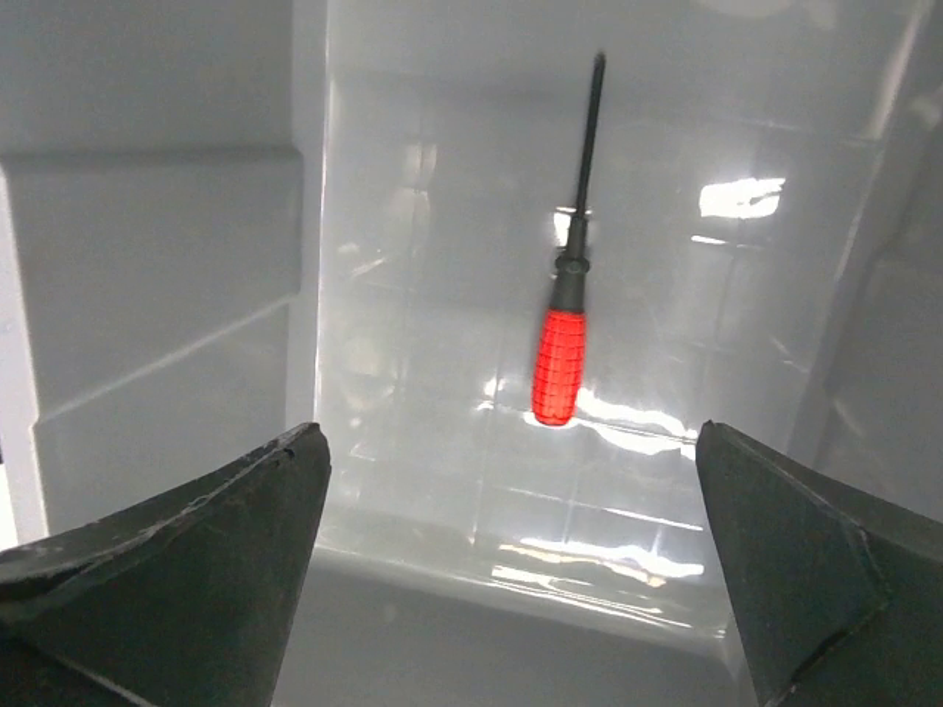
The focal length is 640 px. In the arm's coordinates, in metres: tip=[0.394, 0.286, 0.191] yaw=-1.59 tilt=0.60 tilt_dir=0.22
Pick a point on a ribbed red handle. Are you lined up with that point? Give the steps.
Ribbed red handle: at (559, 360)
Spot straight below the gripper: (566, 299)
Error right in the image ≈ -0.002 m
Error up in the image ≈ -0.028 m
Image right, in the arm's axes = (cos(yaw), sin(yaw)) = (cos(-1.59), sin(-1.59)) = (-0.019, -1.000)
Image up, in the arm's axes = (-sin(yaw), cos(yaw)) = (1.000, -0.019)
Move = error right * image right + error up * image up = -0.002 * (-0.019, -1.000) + (-0.028) * (1.000, -0.019) = (-0.028, 0.003) m
Target = tip + move = (0.394, 0.286) + (-0.028, 0.003) = (0.366, 0.289) m
Length of the move = sqrt((-0.028)^2 + 0.003^2) = 0.028 m
Lined up (within 0.02 m)? 0.028 >= 0.02, so no
